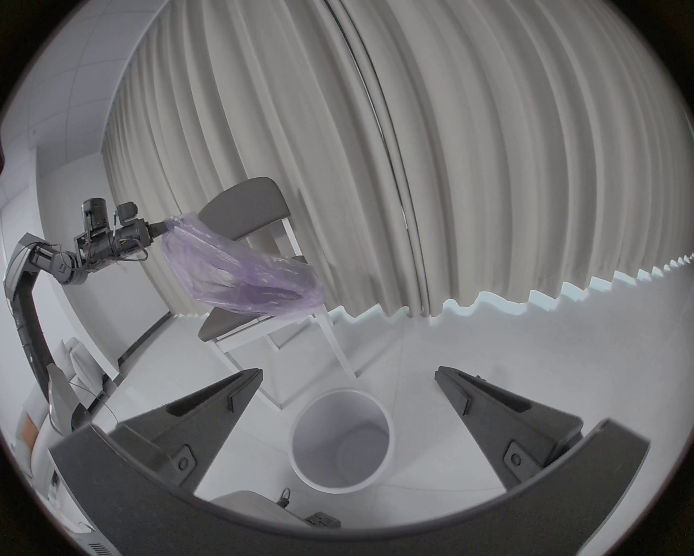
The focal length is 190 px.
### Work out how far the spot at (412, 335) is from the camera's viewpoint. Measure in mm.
770 mm.

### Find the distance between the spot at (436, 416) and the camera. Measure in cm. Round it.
45 cm.

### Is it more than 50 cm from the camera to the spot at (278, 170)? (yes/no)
Yes.

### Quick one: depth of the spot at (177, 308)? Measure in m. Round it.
1.85 m.

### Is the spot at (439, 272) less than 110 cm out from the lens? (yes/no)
Yes.

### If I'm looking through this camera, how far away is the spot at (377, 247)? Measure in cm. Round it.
75 cm.

